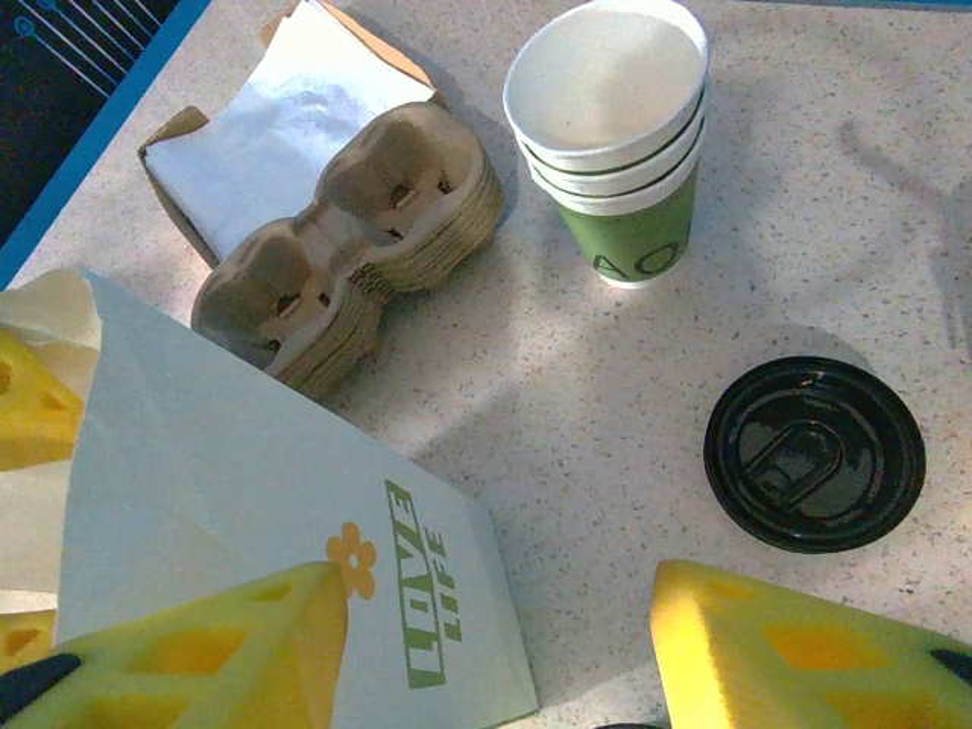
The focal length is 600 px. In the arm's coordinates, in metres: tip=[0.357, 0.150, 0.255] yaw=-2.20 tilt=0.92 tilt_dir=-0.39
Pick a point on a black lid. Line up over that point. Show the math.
Black lid: pixel (814, 451)
Spot straight below the gripper: (642, 622)
Offset right in the picture ≈ 0.092 m
Offset up in the picture ≈ 0.073 m
Picture right, in the arm's axes = (cos(yaw), sin(yaw)) = (cos(-2.20), sin(-2.20)) = (-0.589, -0.808)
Picture up, in the arm's axes = (-sin(yaw), cos(yaw)) = (0.808, -0.589)
Move = offset right × picture right + offset up × picture up = 0.092 × (-0.589, -0.808) + 0.073 × (0.808, -0.589) = (0.005, -0.117) m
Target = tip + move = (0.357, 0.150) + (0.005, -0.117) = (0.362, 0.033) m
Distance to move = √(0.005² + (-0.117)²) = 0.117 m
Lined up already (within 0.02 m)? 0.117 ≥ 0.02, so no
